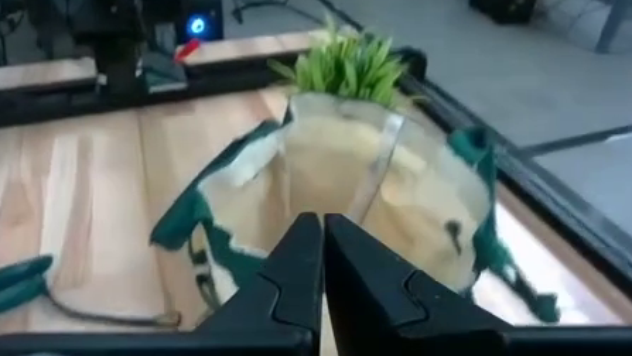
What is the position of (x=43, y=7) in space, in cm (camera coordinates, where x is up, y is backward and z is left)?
(13.7, -34.9, 22.0)

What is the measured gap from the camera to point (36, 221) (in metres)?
0.41

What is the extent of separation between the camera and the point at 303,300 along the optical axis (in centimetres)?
6.7

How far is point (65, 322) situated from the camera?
0.33 metres

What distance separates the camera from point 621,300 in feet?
1.26

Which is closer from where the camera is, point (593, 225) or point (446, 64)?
point (593, 225)

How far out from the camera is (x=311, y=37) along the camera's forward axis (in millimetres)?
784

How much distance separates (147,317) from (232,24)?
2.90 m

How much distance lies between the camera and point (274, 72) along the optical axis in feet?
2.11

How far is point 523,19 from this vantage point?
317.2cm

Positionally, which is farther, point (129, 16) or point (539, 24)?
point (539, 24)

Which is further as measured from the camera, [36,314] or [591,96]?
[591,96]

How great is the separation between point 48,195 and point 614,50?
3.34 meters

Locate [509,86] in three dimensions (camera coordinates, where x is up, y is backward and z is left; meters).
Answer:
(0.487, -2.485, -1.026)

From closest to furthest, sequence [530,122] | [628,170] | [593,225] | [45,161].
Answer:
[593,225] < [45,161] < [628,170] < [530,122]

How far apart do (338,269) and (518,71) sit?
9.336 feet

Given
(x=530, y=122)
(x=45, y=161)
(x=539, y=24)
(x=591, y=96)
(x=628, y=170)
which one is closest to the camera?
(x=45, y=161)

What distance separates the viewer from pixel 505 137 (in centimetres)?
208.0

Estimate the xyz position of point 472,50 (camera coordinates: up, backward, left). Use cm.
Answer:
(78.3, -283.0, -95.3)

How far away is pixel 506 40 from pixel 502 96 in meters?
0.79

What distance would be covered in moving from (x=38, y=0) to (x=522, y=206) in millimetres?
473

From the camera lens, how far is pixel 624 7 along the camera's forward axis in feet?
8.96

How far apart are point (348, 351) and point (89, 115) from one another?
0.56 metres
